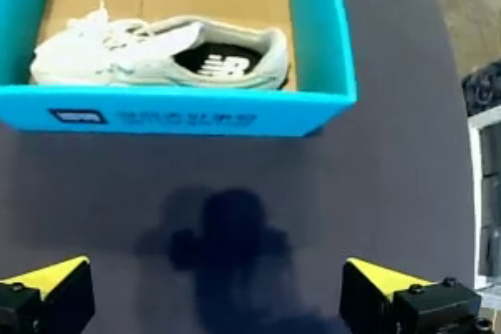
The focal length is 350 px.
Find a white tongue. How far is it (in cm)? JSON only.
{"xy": [175, 40], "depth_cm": 31.9}
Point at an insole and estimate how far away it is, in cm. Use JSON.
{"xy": [213, 60], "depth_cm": 39.1}
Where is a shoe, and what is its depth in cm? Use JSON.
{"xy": [113, 40], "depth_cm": 34.1}
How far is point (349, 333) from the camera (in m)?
0.387
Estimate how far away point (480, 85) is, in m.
1.257
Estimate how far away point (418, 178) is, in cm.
44.7
